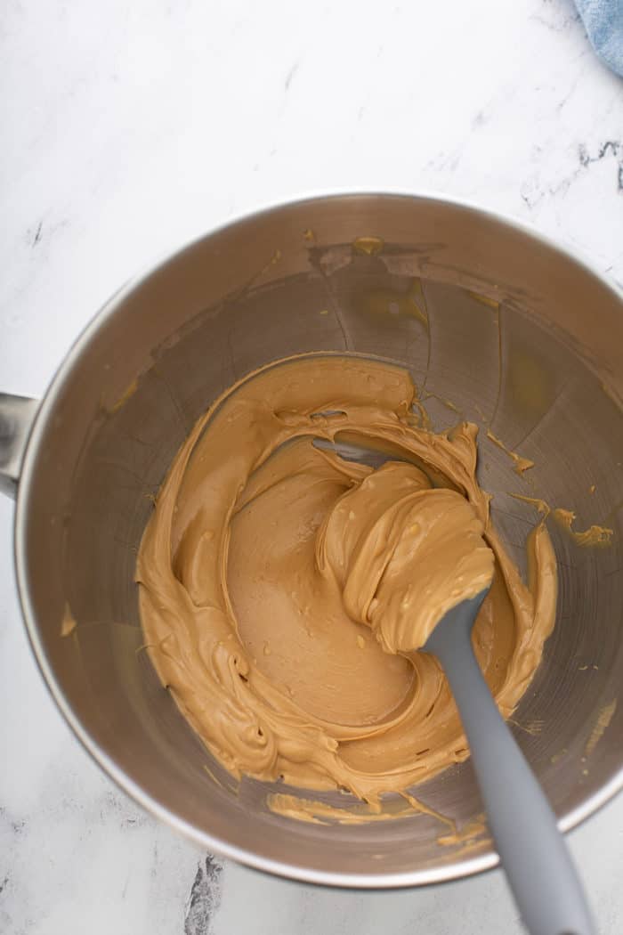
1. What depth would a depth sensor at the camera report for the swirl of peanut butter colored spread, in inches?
17.2 inches.
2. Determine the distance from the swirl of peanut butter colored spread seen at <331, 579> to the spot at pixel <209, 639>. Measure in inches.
2.1 inches.
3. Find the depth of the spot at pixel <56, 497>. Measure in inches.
14.4 inches.
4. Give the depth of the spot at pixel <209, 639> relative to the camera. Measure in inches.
16.3 inches.
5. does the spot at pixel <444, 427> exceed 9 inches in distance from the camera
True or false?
True.
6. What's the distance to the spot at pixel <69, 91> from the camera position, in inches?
18.0 inches.
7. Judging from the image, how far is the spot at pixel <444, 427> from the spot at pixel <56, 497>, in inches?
5.9 inches.
